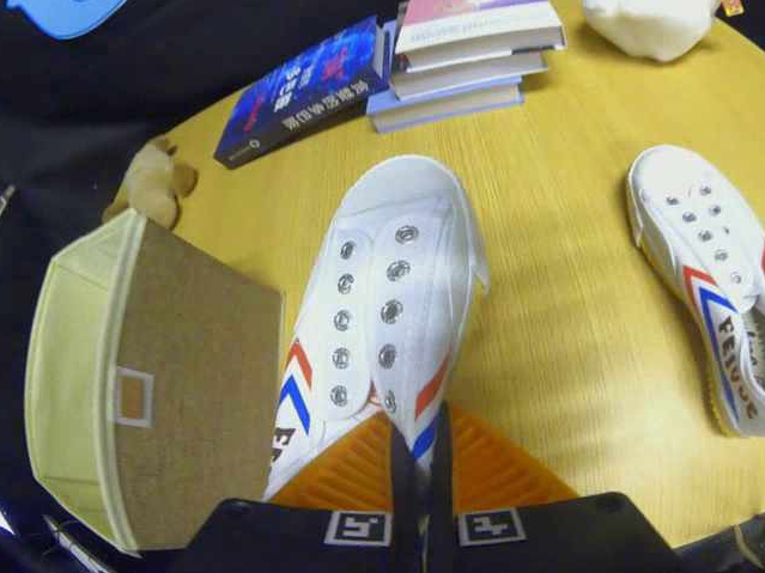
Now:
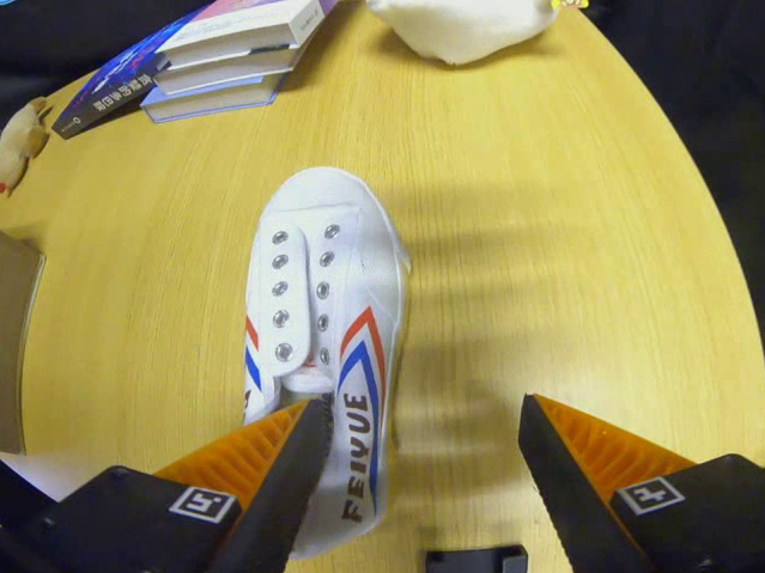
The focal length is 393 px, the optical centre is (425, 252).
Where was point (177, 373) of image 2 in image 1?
[580, 359]
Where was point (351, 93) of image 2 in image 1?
[598, 90]
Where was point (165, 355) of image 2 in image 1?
[556, 346]
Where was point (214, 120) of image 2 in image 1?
[464, 122]
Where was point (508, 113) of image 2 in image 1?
[728, 100]
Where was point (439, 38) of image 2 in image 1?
[658, 42]
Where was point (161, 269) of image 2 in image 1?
[504, 265]
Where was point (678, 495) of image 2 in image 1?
on the gripper
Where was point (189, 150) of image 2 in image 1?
[456, 151]
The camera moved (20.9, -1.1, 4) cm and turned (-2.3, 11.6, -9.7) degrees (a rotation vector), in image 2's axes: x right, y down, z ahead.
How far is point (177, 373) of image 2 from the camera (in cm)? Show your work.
Same point in image 1: (580, 359)
Lens distortion: too large to triangulate
Depth by eye ≈ 21.9 cm
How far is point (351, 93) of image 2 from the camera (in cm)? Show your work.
Same point in image 1: (598, 90)
Lens distortion: too large to triangulate
Depth by eye ≈ 33.7 cm
